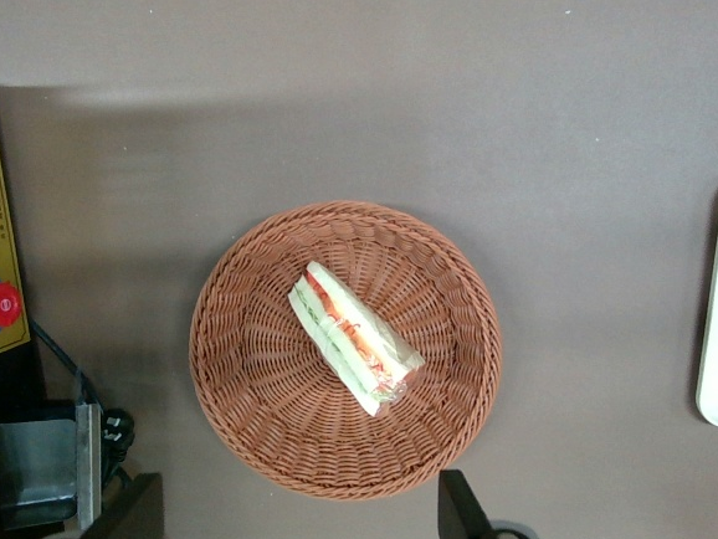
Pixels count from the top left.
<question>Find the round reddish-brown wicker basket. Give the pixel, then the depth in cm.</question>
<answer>(255, 440), 48 cm</answer>
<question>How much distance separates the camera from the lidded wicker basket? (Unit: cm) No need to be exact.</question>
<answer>No lidded wicker basket in view, so I can't say.</answer>
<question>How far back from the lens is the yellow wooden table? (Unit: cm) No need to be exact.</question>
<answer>I can't spot any yellow wooden table.</answer>
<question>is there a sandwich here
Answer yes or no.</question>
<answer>Yes</answer>
